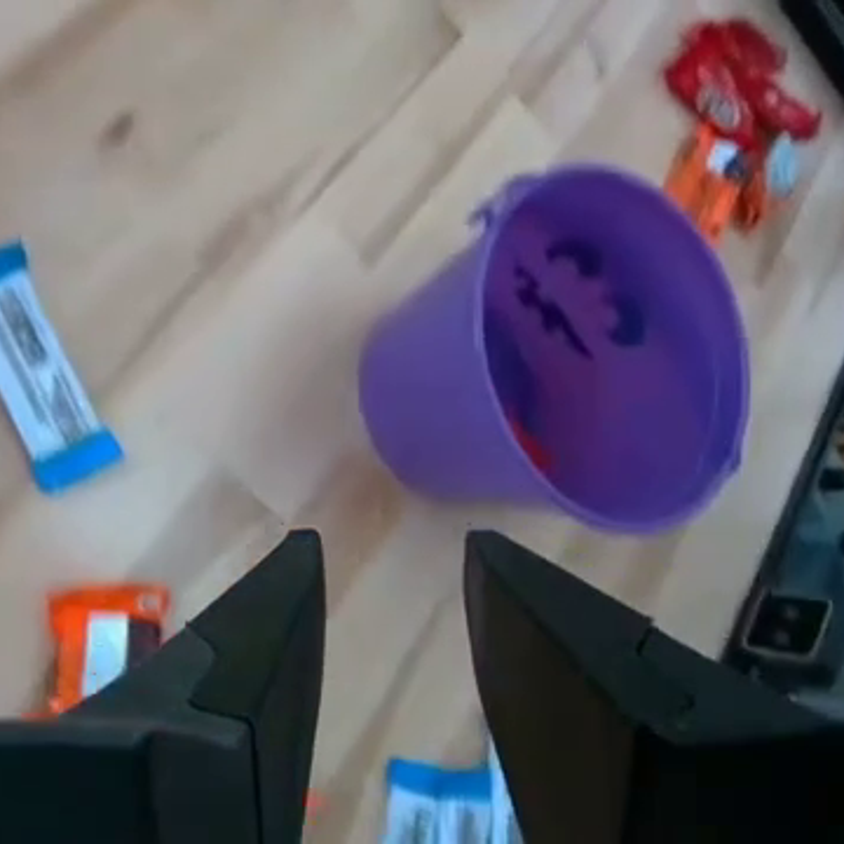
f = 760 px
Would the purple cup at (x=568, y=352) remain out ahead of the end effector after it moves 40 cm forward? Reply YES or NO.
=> NO
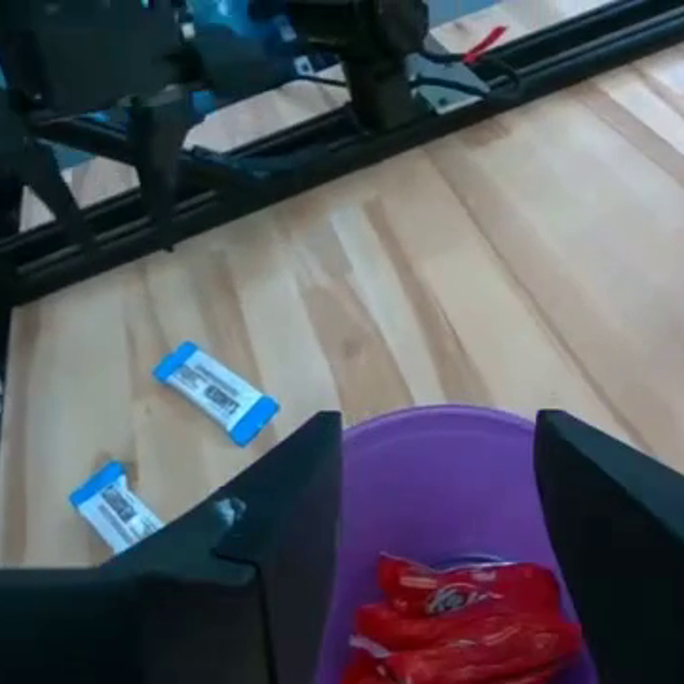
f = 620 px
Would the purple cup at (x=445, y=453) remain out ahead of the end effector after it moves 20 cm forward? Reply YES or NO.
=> NO
